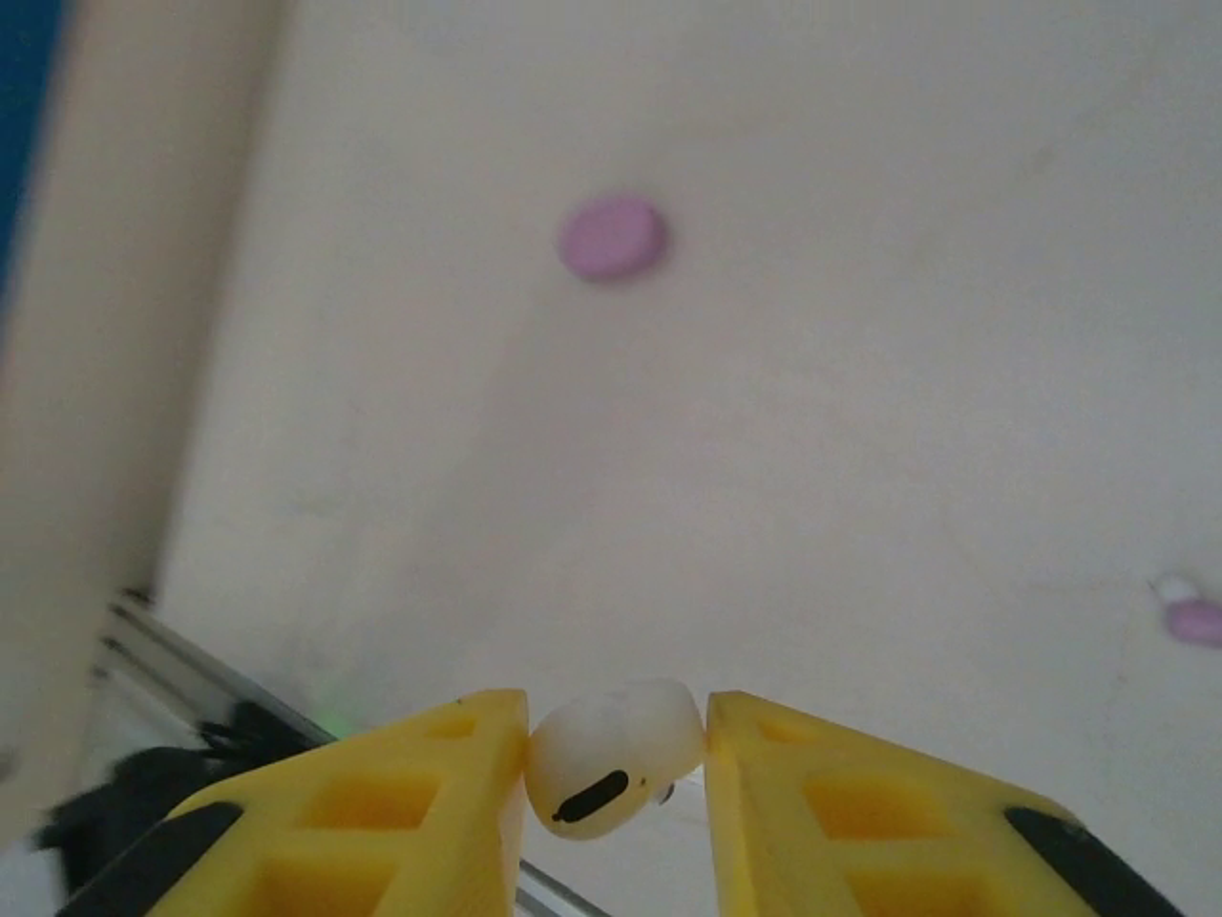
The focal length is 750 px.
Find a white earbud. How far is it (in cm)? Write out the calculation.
Location: (604, 753)
Opposite edges: (528, 788), (701, 730)
Size in the image = √((701 - 528)² + (788 - 730)²) = 182 px
Physical size ≈ 2.2 cm
Depth = focal length · physical size / size in the image = 750 · 2.2 / 182 = 9.1 cm
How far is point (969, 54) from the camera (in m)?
0.34
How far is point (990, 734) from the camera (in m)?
0.30
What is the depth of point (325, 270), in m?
0.56
